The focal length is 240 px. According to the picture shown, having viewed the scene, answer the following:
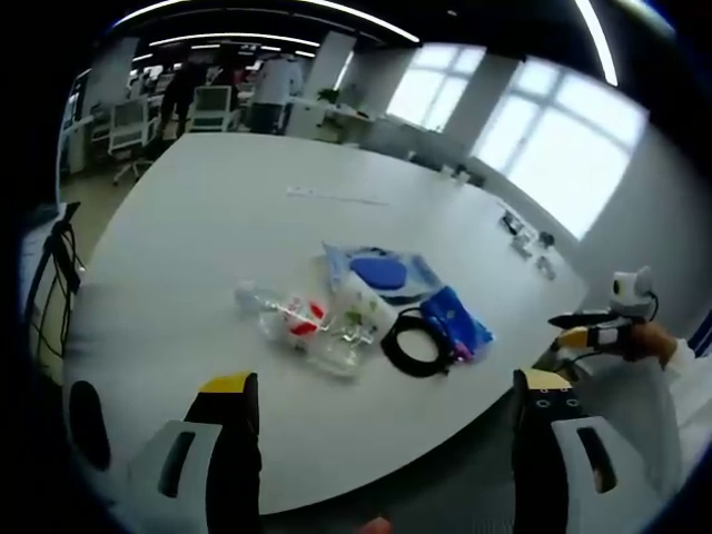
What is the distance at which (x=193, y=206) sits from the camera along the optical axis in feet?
1.173

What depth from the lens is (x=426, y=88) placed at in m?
2.991

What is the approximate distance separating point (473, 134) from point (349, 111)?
5.747 ft

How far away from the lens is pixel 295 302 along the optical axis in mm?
251

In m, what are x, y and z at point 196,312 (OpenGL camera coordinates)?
(-0.235, -0.048, -0.234)

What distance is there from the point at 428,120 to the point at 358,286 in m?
3.828

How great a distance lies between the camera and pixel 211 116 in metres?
1.550

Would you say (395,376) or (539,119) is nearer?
(395,376)

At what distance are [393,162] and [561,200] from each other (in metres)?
1.973

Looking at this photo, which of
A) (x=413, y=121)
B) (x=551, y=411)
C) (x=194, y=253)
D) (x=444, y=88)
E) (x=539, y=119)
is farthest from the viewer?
(x=413, y=121)

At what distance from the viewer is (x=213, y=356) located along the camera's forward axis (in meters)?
0.209

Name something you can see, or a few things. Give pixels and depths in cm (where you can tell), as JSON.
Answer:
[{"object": "thin pale strip", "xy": [334, 197], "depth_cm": 58.8}, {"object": "clear plastic bottle", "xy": [287, 318]}, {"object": "coiled black cable", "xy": [415, 343]}, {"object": "white table", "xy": [213, 233], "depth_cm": 33.6}, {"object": "blue disc", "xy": [382, 272], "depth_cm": 42.0}, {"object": "white cup", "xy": [366, 305], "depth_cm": 28.4}]

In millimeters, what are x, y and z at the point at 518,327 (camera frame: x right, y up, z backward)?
(339, -127, -489)

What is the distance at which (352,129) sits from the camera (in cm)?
334.6

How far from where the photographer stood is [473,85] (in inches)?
90.71

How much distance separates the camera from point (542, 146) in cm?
186.7

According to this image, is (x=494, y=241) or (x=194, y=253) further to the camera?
(x=494, y=241)

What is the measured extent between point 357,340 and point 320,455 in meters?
0.140
